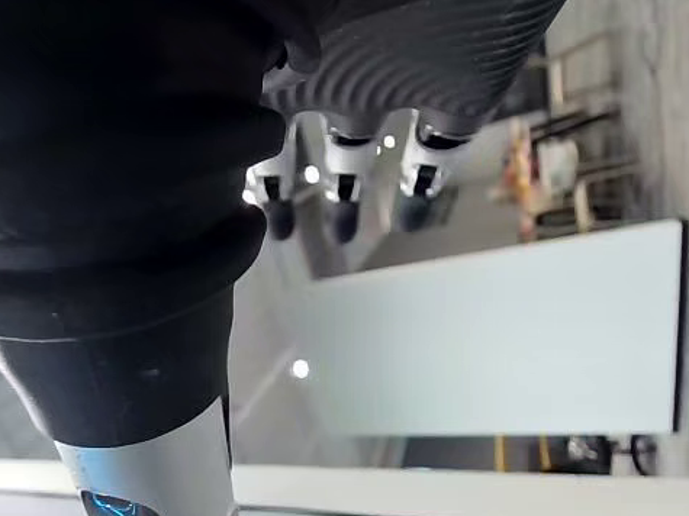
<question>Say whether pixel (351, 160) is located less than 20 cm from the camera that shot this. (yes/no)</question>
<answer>yes</answer>
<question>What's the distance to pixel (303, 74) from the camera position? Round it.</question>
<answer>7 cm</answer>
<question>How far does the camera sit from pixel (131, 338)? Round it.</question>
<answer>6 cm</answer>
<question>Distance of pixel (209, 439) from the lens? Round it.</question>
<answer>8 cm</answer>
